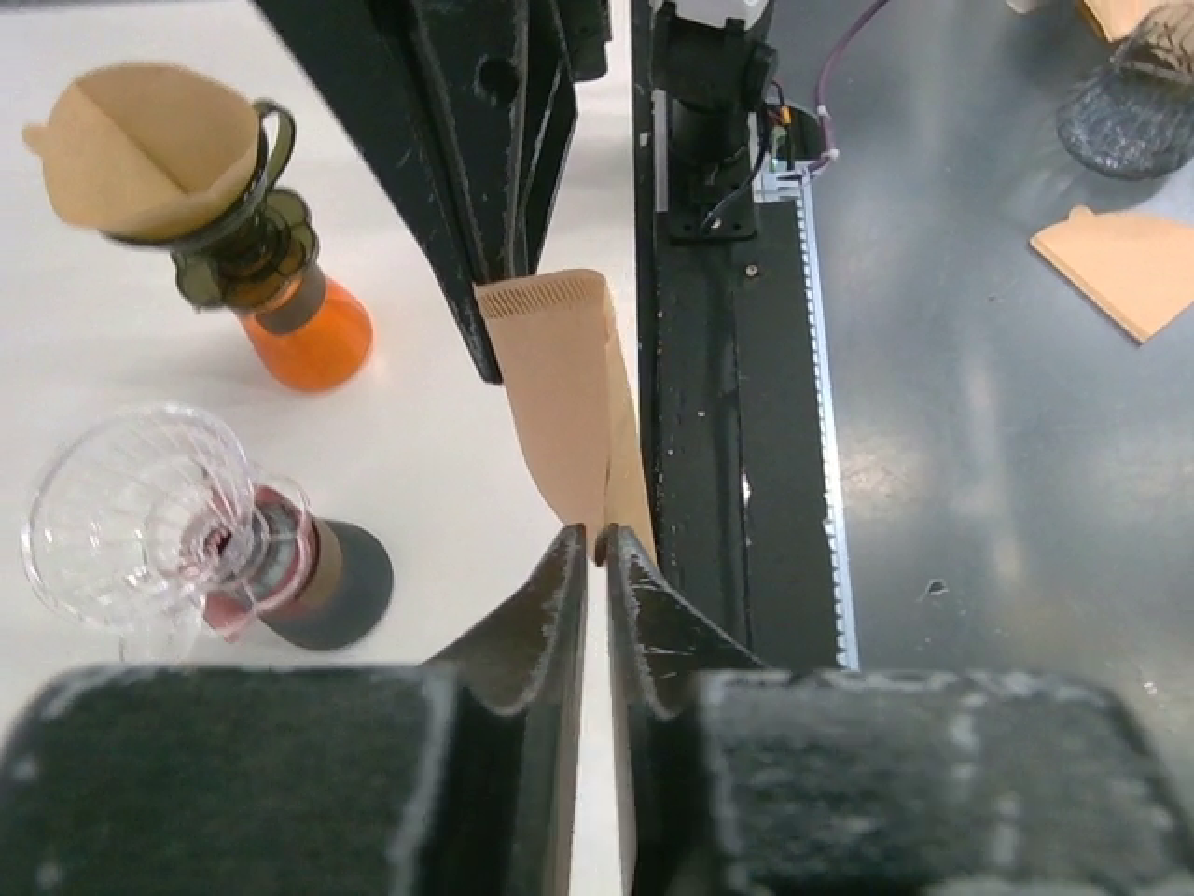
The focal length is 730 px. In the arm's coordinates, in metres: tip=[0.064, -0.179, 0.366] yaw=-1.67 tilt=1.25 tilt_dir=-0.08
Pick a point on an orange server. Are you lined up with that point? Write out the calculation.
Orange server: pixel (308, 336)
Spot straight below the gripper: (636, 675)
Offset right in the picture ≈ -0.229 m
Offset up in the picture ≈ 0.230 m
Picture right, in the arm's axes = (cos(yaw), sin(yaw)) = (cos(-1.67), sin(-1.67)) = (-0.099, -0.995)
Picture up, in the arm's axes = (-sin(yaw), cos(yaw)) = (0.995, -0.099)
Move = offset right × picture right + offset up × picture up = -0.229 × (-0.099, -0.995) + 0.230 × (0.995, -0.099) = (0.252, 0.205) m
New position = tip + move = (0.064, -0.179) + (0.252, 0.205) = (0.316, 0.026) m
Length of the move = √(0.252² + 0.205²) = 0.325 m
Lined up (within 0.02 m)? 0.325 ≥ 0.02, so no
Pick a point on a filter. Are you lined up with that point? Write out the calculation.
Filter: pixel (569, 402)
Spot straight below the gripper: (636, 675)
Offset right in the picture ≈ -0.005 m
Offset up in the picture ≈ 0.029 m
Picture right, in the arm's axes = (cos(yaw), sin(yaw)) = (cos(-1.67), sin(-1.67)) = (-0.099, -0.995)
Picture up, in the arm's axes = (-sin(yaw), cos(yaw)) = (0.995, -0.099)
Move = offset right × picture right + offset up × picture up = -0.005 × (-0.099, -0.995) + 0.029 × (0.995, -0.099) = (0.029, 0.002) m
New position = tip + move = (0.064, -0.179) + (0.029, 0.002) = (0.093, -0.177) m
Length of the move = √(0.029² + 0.002²) = 0.029 m
Lined up (within 0.02 m)? 0.029 ≥ 0.02, so no
